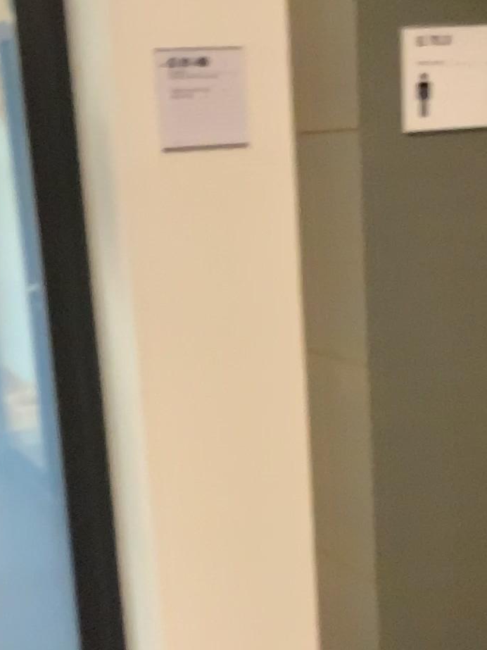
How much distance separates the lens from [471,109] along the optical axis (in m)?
2.46

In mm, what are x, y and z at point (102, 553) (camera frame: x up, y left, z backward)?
(-584, 362, -2871)

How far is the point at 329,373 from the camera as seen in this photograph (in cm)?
276

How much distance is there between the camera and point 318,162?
2651 mm

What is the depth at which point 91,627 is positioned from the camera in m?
2.90

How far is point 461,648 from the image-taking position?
2.66 meters

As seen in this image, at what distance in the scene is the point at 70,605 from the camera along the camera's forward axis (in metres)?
2.86

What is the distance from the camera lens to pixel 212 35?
2.58 meters

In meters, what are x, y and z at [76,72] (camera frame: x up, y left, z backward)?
(0.59, 0.40, -2.73)

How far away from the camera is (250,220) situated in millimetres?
2668

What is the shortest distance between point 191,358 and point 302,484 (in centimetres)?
45

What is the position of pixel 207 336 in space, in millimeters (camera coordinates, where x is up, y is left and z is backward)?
(-28, 84, -2660)

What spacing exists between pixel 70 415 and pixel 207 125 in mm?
803

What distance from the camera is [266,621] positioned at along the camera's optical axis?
2.82 m
